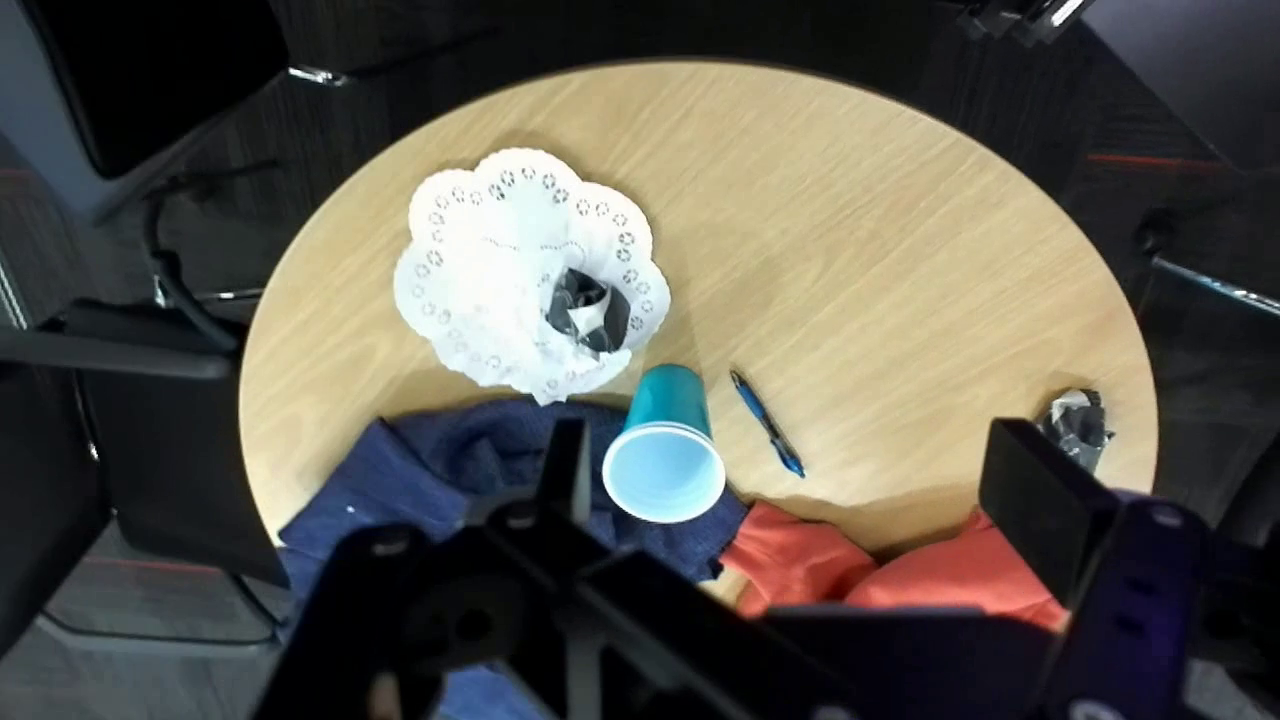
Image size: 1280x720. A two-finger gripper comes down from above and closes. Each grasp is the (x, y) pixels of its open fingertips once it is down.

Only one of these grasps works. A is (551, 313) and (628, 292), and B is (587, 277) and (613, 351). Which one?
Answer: A

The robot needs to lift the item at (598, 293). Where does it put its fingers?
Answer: [[580, 353], [615, 274]]

